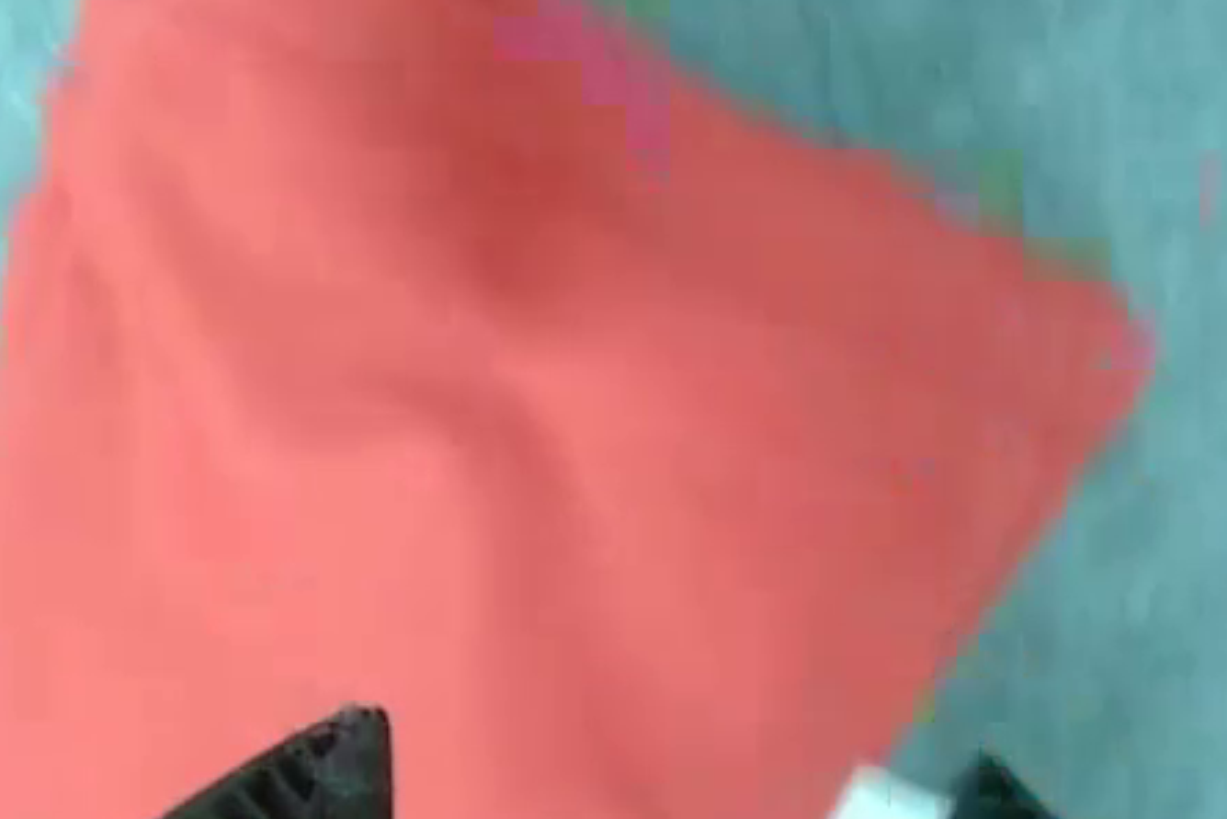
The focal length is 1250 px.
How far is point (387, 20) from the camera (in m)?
0.185
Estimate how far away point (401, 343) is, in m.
0.198
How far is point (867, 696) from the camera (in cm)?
20.7
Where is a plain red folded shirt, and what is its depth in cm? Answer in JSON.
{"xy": [481, 517], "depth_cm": 20.1}
